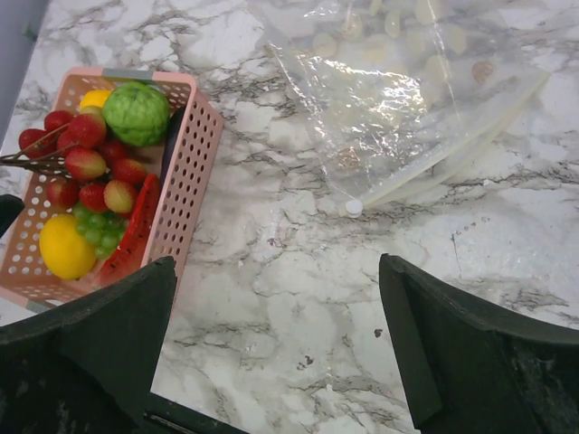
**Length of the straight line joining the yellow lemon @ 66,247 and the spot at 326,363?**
13.2 inches

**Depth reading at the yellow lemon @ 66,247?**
16.8 inches

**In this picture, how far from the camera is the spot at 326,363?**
14.5 inches

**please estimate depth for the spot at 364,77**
16.2 inches

